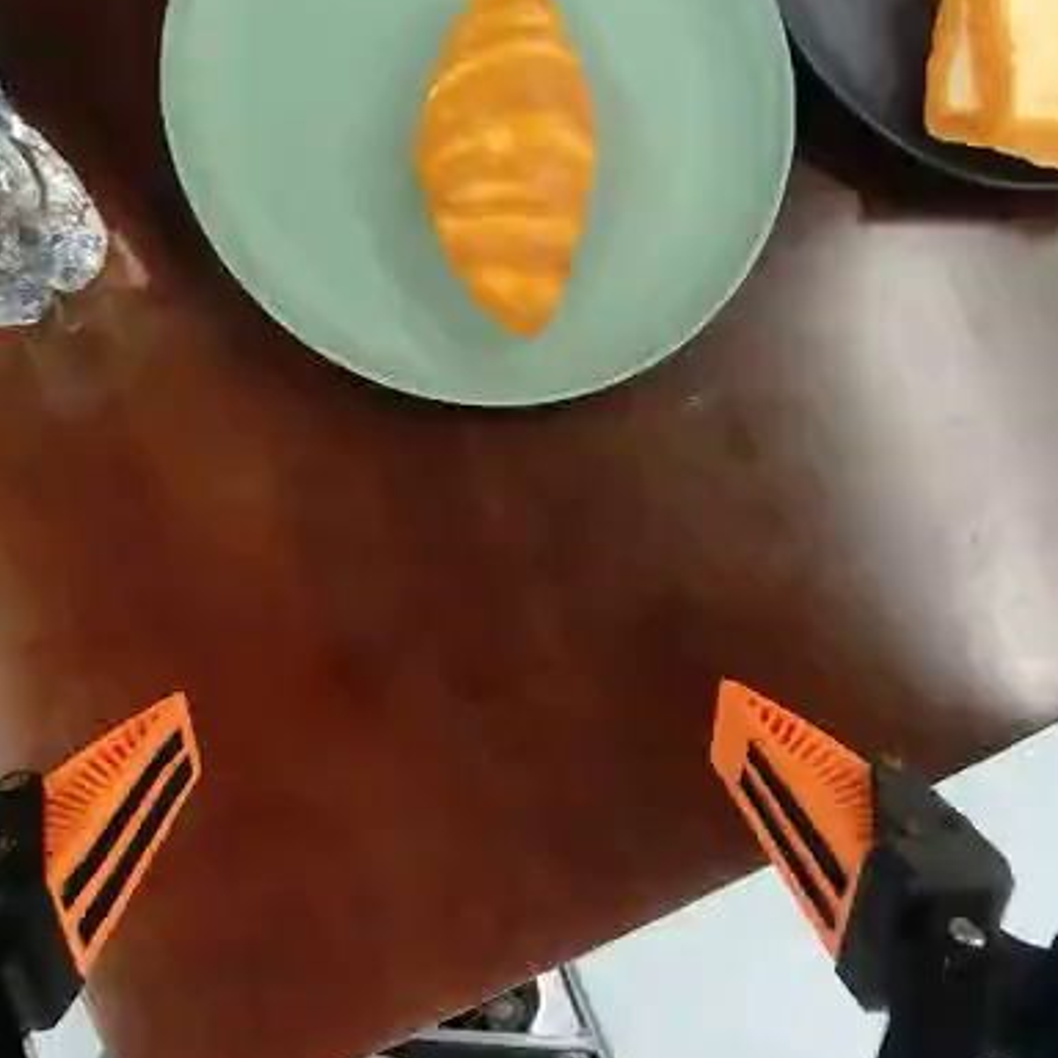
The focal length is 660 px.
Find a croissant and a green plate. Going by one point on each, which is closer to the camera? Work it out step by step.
Croissant: at (505, 141), depth ≈ 23.3 cm
Green plate: at (298, 119), depth ≈ 26.5 cm
Comparison: 23.3 < 26.5
Answer: croissant
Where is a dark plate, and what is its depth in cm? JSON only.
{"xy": [847, 20], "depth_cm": 28.9}
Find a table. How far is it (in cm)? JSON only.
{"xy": [381, 544], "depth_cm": 27.7}
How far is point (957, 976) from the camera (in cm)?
10.0
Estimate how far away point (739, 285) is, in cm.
27.0
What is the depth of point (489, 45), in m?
0.237
